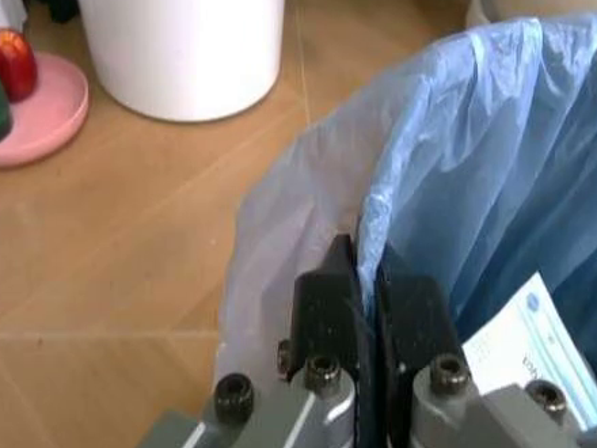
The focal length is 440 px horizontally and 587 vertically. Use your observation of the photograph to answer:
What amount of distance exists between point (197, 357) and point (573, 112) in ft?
1.434

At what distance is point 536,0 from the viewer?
752 millimetres

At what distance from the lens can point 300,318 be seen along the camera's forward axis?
10.6cm

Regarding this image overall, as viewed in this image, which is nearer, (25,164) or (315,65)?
(25,164)

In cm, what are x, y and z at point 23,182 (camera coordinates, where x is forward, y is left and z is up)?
(64.6, 39.0, 4.3)

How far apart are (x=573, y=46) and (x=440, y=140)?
0.064 meters

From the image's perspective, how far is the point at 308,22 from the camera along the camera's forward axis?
99.9cm

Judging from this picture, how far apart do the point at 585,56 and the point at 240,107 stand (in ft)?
2.114

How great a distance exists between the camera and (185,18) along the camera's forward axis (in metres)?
0.655

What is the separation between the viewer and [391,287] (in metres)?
0.112

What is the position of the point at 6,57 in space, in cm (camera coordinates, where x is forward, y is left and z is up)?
(68.7, 43.6, 18.5)

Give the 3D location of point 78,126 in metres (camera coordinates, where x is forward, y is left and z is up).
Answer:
(0.701, 0.339, 0.111)

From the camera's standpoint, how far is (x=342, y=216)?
0.504 feet

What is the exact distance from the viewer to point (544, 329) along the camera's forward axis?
0.217m

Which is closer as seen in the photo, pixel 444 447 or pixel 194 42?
pixel 444 447

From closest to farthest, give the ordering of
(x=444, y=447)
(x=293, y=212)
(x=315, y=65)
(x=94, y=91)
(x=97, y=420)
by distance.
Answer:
(x=444, y=447) → (x=293, y=212) → (x=97, y=420) → (x=94, y=91) → (x=315, y=65)

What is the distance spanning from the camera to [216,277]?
0.584 m

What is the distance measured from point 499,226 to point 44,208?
61.0cm

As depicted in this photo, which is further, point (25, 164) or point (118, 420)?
point (25, 164)

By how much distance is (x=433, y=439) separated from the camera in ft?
0.272

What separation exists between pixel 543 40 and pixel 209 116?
63.2cm

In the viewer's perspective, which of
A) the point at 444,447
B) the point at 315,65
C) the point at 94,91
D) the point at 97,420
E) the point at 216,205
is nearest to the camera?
the point at 444,447

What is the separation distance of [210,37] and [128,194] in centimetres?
21.5
